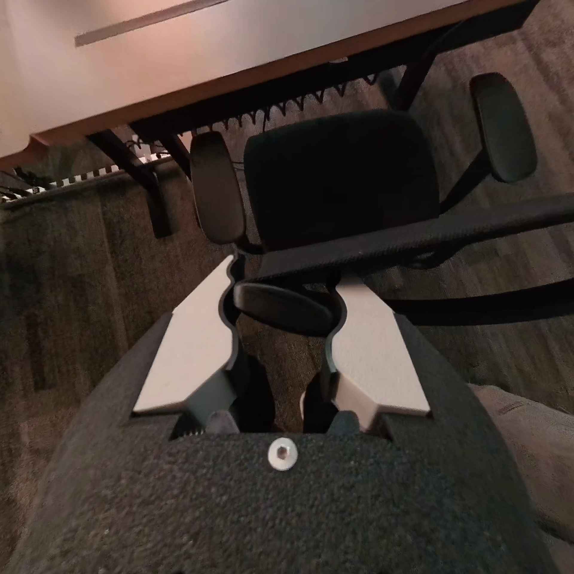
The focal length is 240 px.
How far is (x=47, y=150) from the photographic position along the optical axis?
499 millimetres

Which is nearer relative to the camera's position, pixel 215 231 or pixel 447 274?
pixel 215 231

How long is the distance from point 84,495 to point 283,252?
0.10 meters

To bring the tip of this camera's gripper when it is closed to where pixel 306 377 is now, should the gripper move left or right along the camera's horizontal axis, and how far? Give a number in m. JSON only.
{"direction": "right", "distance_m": 0.083}

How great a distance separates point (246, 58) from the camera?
0.43m

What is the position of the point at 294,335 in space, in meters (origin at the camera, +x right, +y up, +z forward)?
(0.033, -0.212, 1.058)

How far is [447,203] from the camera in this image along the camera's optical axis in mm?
687

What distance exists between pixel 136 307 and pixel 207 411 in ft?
4.06

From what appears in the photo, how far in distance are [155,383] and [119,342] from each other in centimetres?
126.3

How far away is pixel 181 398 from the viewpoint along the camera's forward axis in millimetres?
64

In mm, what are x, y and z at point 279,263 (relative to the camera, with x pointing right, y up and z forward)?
(-3, 11, 111)

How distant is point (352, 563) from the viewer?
0.04 m

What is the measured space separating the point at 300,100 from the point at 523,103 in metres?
1.22

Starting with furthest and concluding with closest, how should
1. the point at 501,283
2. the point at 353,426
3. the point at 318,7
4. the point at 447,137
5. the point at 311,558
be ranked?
the point at 447,137 → the point at 501,283 → the point at 318,7 → the point at 353,426 → the point at 311,558

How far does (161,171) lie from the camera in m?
1.20

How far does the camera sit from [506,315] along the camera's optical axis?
0.497ft

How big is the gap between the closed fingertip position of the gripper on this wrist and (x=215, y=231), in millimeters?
379

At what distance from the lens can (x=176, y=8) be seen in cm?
45.6

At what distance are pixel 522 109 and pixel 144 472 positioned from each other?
777 mm

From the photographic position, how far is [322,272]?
0.11 m

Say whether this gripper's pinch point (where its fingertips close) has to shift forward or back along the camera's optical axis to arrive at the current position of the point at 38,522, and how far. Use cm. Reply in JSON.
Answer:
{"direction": "back", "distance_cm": 10.9}

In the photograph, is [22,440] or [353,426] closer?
[353,426]

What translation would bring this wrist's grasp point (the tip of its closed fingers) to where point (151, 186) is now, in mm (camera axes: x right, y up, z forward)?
(-638, 460, 981)

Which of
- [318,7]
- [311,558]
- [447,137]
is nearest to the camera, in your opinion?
[311,558]

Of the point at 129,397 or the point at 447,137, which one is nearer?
the point at 129,397

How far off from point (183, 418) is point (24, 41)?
2.649 ft

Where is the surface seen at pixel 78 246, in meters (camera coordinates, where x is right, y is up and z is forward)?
(-1.003, 0.196, 1.160)
